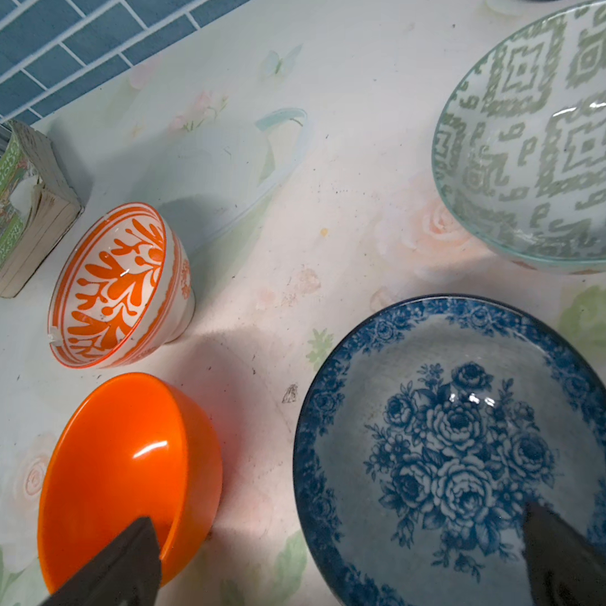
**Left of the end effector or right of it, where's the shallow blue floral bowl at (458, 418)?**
Right.

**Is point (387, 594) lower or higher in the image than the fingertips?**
Lower.

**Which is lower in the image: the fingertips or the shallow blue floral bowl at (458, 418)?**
The fingertips.

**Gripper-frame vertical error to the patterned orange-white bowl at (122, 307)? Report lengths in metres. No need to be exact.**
0.04 metres down.

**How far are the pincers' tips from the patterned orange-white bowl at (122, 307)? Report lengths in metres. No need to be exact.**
0.26 metres.

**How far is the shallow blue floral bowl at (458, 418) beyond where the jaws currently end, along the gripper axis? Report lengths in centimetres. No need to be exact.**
8 centimetres.

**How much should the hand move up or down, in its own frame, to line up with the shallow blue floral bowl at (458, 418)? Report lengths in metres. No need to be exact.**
0.03 metres down.

